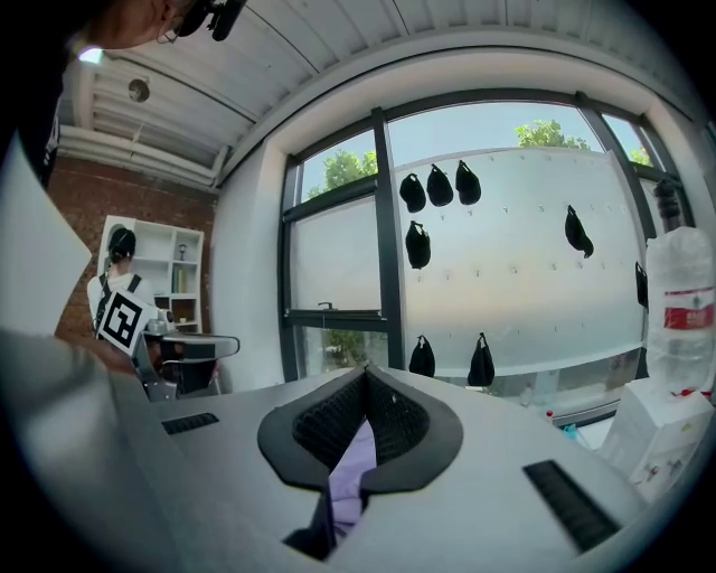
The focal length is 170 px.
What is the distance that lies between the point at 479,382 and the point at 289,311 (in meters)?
1.304

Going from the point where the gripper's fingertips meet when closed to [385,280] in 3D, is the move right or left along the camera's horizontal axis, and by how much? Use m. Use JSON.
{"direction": "right", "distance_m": 0.100}

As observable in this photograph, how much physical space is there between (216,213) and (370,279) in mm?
2118

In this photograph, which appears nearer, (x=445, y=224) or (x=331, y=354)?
(x=445, y=224)

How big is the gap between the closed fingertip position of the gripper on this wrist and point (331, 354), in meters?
1.162

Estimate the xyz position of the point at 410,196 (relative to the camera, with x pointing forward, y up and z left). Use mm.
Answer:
(878, 508, -241)

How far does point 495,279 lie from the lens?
71.9 centimetres

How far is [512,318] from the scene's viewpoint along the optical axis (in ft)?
2.209

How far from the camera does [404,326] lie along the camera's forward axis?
859 mm

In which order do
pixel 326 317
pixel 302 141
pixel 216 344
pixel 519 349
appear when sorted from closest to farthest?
pixel 216 344
pixel 519 349
pixel 326 317
pixel 302 141

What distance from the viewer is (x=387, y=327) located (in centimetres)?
85.2

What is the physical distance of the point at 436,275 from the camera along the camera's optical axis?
847 millimetres

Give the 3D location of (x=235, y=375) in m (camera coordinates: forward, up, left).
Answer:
(1.174, -0.794, 1.171)

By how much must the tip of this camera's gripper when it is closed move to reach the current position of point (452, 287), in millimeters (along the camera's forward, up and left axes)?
(706, 48, -441)

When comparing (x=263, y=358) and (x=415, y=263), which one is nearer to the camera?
(x=415, y=263)

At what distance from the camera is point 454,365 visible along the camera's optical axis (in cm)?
78.8

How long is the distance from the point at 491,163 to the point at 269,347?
190.7 cm

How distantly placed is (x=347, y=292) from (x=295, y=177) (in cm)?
125.2

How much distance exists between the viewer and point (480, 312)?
0.748 meters

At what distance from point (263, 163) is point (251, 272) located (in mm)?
928

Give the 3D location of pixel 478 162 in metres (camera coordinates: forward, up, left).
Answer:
(0.732, 0.701, -0.629)

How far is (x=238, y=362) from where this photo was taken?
1124mm

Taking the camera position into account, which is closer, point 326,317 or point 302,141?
point 326,317

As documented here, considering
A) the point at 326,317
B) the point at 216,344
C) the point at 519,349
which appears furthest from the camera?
the point at 326,317

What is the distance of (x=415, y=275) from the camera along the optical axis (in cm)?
89.5

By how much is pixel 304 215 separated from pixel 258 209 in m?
0.370

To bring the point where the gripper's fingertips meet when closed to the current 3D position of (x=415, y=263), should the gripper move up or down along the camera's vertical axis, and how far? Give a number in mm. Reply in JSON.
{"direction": "up", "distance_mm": 173}
